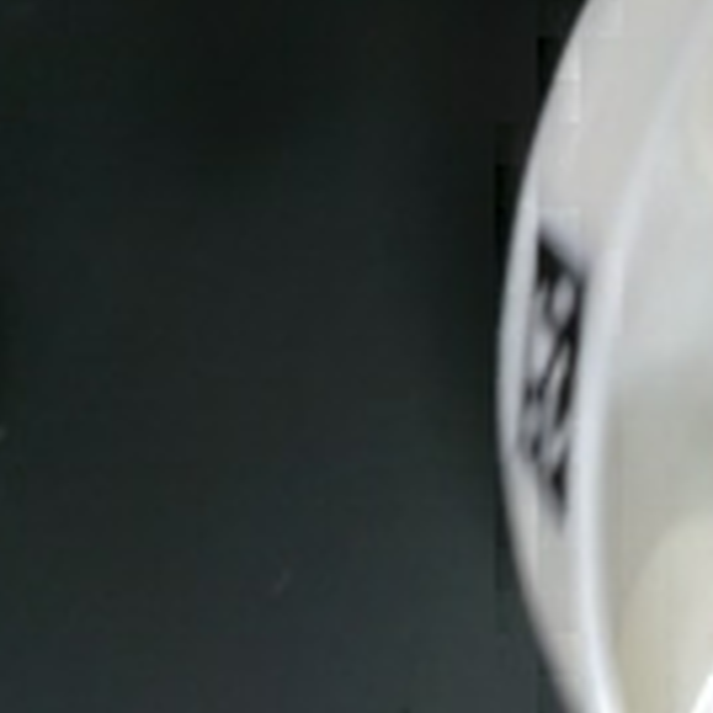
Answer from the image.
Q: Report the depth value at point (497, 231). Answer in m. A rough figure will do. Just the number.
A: 0.14
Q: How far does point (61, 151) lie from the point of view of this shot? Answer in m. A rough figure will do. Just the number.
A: 0.13
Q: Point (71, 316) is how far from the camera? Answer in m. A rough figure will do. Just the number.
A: 0.13
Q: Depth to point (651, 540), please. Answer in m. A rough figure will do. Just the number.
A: 0.14
